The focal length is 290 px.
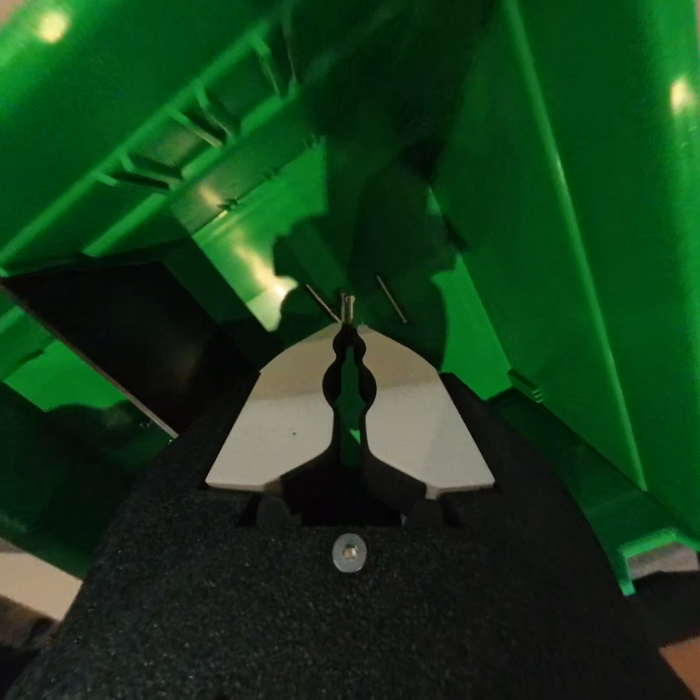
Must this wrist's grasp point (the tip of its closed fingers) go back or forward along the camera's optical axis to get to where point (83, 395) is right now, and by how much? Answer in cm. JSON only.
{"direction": "forward", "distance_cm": 3.5}

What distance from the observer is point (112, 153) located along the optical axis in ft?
0.217

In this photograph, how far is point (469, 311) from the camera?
0.169 metres

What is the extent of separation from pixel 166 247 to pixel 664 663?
187 millimetres

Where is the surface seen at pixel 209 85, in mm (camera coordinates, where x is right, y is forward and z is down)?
(-31, 65, -59)

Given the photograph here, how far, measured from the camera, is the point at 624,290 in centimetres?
7.8

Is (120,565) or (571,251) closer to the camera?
(120,565)

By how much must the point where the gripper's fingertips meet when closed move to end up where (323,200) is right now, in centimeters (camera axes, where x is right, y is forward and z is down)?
(-1.3, 0.0, -6.3)

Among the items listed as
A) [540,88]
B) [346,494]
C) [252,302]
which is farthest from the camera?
[346,494]

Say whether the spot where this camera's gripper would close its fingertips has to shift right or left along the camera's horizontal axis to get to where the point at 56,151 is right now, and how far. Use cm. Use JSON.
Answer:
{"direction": "left", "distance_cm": 5.7}

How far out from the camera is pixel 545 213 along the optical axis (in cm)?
8.6

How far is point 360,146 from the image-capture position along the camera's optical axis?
135 mm

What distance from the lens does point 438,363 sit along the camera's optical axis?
0.594 ft

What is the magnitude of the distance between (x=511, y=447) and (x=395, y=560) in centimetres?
4.0

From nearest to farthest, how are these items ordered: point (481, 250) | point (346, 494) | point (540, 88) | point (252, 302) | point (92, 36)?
point (92, 36) < point (540, 88) < point (481, 250) < point (252, 302) < point (346, 494)

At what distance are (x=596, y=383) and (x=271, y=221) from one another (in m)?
0.156

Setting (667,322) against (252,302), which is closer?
(667,322)

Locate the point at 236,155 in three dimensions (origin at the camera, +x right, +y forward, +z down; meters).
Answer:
(-0.038, 0.098, -0.065)

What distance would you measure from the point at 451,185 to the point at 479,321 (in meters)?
0.079

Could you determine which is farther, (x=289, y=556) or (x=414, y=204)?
(x=414, y=204)

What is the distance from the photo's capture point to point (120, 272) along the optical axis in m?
0.119

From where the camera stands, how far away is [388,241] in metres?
0.153

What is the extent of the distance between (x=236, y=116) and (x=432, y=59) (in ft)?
0.203

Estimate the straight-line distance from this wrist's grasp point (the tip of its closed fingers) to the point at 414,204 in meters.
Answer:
0.070

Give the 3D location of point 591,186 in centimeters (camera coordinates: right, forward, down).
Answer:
(5.7, 6.9, -3.9)

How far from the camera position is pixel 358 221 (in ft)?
0.486

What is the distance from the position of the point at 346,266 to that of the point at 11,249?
0.119 meters
